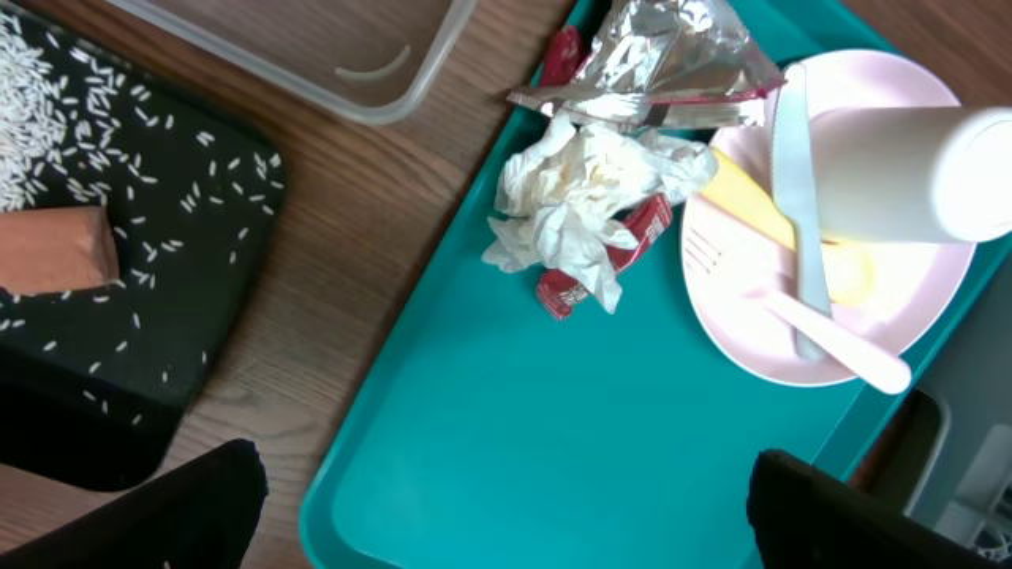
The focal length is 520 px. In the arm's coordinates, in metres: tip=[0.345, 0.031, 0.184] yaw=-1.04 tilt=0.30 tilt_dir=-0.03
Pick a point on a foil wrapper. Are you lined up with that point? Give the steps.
Foil wrapper: pixel (675, 71)
Spot straight below the gripper: (449, 277)
Error right in the picture: about 0.104 m
Error up in the picture: about 0.102 m
Picture right, in the arm's axes = (cos(yaw), sin(yaw)) = (cos(-1.04), sin(-1.04)) = (0.506, -0.862)
Picture up, in the arm's axes = (-sin(yaw), cos(yaw)) = (0.862, 0.506)
Move = error right * picture right + error up * picture up = 0.104 * (0.506, -0.862) + 0.102 * (0.862, 0.506) = (0.141, -0.038) m
Goal = tip + move = (0.345, 0.031) + (0.141, -0.038) = (0.486, -0.007) m
Distance to move = sqrt(0.141^2 + (-0.038)^2) = 0.146 m
Lined up (within 0.02 m)? 0.146 >= 0.02, so no
